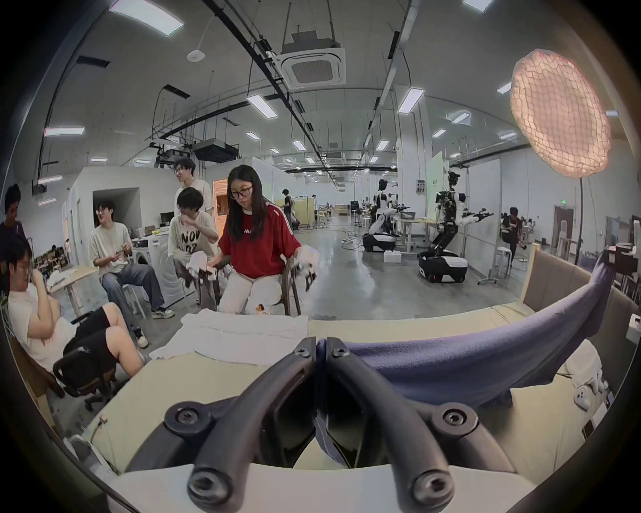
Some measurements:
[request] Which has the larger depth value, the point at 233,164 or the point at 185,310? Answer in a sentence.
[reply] In terms of distance to the camera, between the point at 233,164 and the point at 185,310 the larger belongs to the point at 233,164.
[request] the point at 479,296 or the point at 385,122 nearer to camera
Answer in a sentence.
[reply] Comparing the point at 479,296 and the point at 385,122, the smaller distance from the camera belongs to the point at 479,296.
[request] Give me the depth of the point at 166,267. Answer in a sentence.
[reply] The camera is separated from the point at 166,267 by 1.71 metres.
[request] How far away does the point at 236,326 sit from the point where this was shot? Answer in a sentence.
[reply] In camera coordinates, the point at 236,326 has a depth of 0.82 metres.
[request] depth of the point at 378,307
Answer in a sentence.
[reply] The camera sees the point at 378,307 at a depth of 1.86 metres.
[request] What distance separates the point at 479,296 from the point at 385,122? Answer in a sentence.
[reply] The estimated distance from the point at 385,122 to the point at 479,296 is 6.31 metres.
